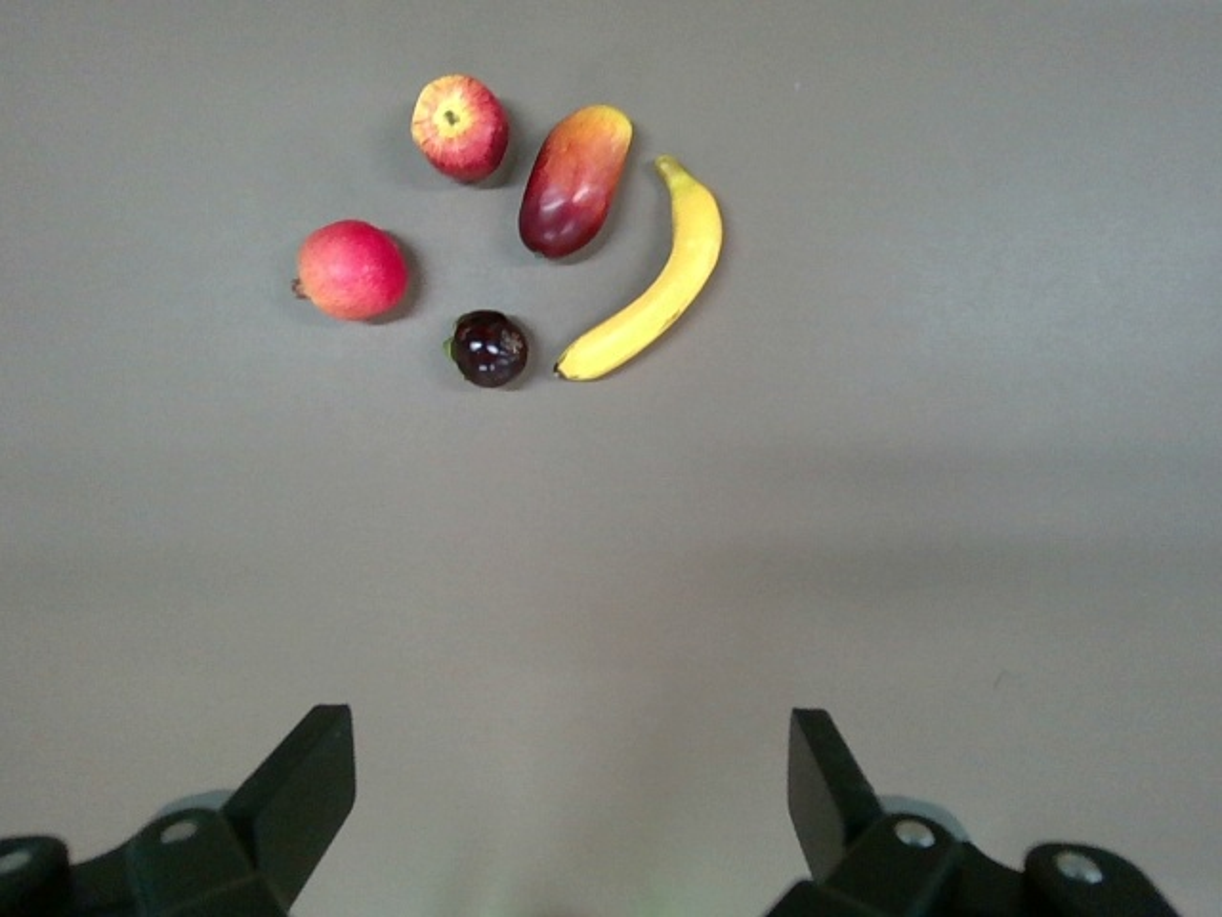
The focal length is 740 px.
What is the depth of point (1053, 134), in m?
0.582
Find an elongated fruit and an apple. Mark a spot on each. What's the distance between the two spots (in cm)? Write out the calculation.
Elongated fruit: pixel (579, 163), depth ≈ 54.0 cm
Apple: pixel (461, 123), depth ≈ 53.0 cm
Difference in the image plane ≈ 8.9 cm
Depth difference = 54.0 - 53.0 = 1.0 cm
Straight-line distance = √(difference in the image plane² + depth difference²) = √(8.9² + 1.0²) = 9.0 cm
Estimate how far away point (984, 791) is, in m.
0.662
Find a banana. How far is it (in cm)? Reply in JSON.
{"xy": [613, 342], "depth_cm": 57.7}
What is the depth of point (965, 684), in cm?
64.8
